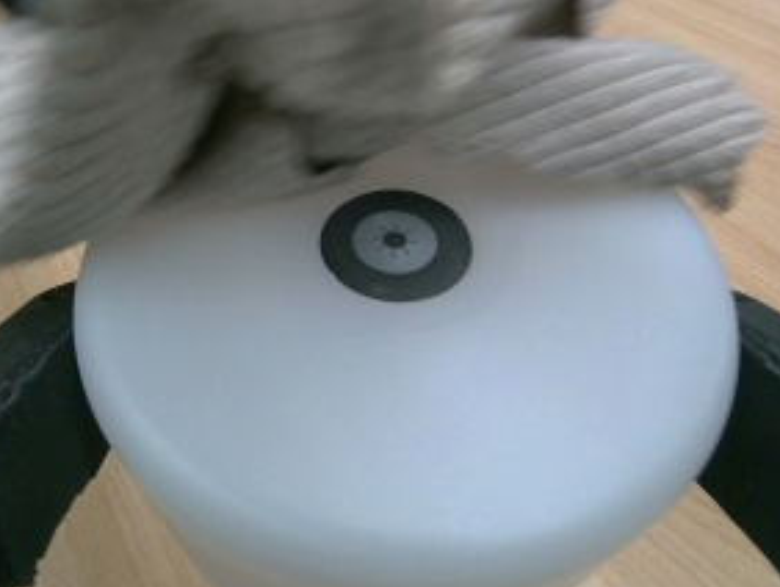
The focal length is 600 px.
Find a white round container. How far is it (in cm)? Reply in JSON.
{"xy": [407, 389], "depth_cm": 5.9}
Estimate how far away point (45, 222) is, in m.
0.071
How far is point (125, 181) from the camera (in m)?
0.072
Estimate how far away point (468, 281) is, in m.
0.066
